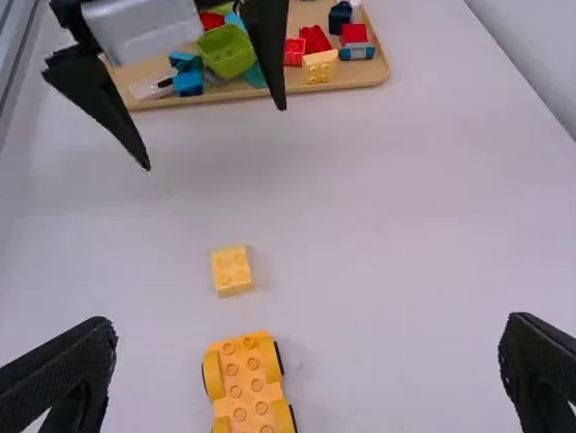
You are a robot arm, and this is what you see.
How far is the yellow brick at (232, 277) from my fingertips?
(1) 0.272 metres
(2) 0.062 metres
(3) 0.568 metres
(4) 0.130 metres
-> 1
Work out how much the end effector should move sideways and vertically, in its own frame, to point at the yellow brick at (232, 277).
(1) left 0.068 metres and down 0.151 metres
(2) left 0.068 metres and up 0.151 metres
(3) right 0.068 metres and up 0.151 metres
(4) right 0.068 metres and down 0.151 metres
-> 1
